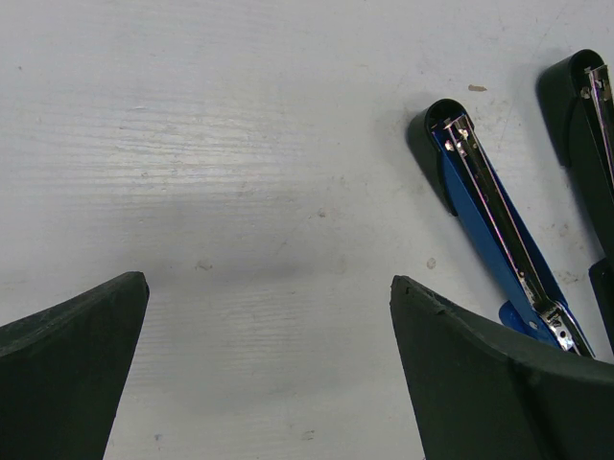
Question: How much deeper does the spot at pixel (434, 210) sit in the image than the spot at pixel (435, 413)?
[a] 4.6 centimetres
[b] 14.9 centimetres
[c] 26.8 centimetres
[d] 8.3 centimetres
Answer: b

Question: Tell me how far it is between the spot at pixel (415, 56) and the spot at pixel (434, 210).
[a] 9.1 centimetres
[b] 4.8 centimetres
Answer: a

Question: Depth-wise, which is further back, the spot at pixel (415, 56) or the spot at pixel (25, 34)?
[a] the spot at pixel (415, 56)
[b] the spot at pixel (25, 34)
Answer: a

Question: i need the depth for the spot at pixel (434, 320)
[a] 10.8 centimetres
[b] 19.3 centimetres
[c] 60.7 centimetres
[d] 34.2 centimetres
Answer: a

